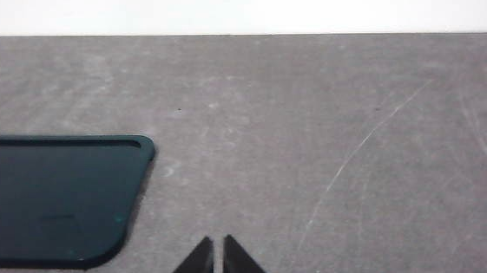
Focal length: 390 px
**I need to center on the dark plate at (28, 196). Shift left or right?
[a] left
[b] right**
a

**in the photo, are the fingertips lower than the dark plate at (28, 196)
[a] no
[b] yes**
b

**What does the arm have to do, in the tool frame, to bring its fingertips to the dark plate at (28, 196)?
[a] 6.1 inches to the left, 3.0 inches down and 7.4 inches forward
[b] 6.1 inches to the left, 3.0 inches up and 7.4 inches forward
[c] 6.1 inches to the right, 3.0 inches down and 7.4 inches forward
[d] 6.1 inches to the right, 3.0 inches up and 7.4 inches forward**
a

